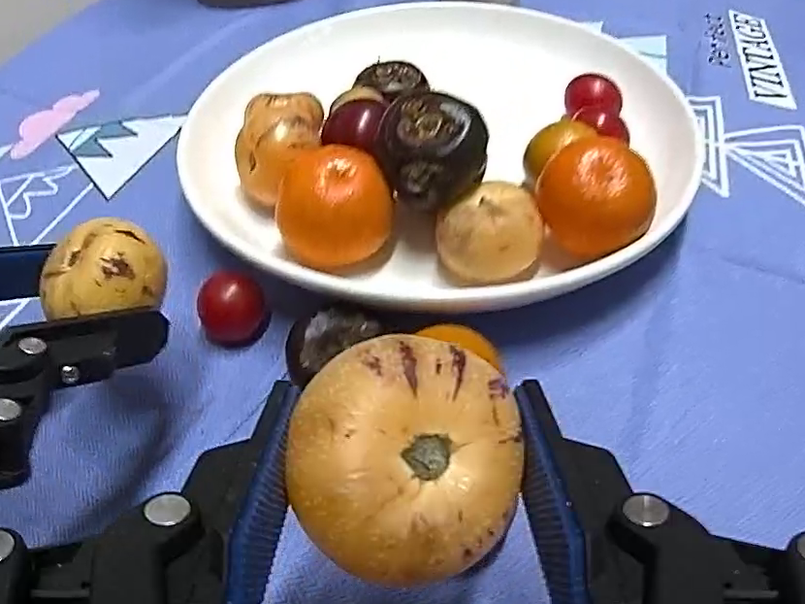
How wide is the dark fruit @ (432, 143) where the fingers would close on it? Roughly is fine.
42 mm.
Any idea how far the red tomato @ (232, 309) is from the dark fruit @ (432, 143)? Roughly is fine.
98 mm.
